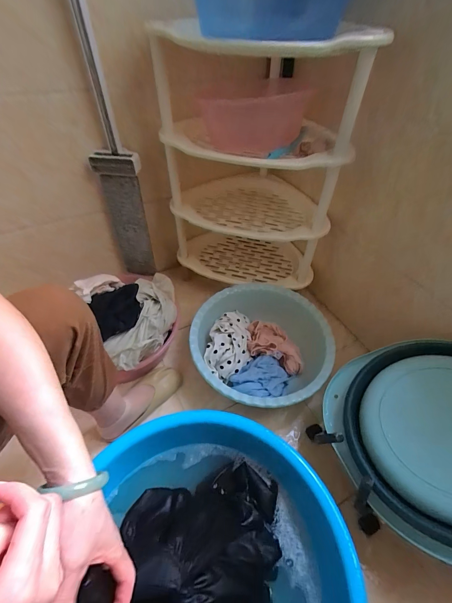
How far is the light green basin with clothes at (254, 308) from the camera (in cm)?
80.5
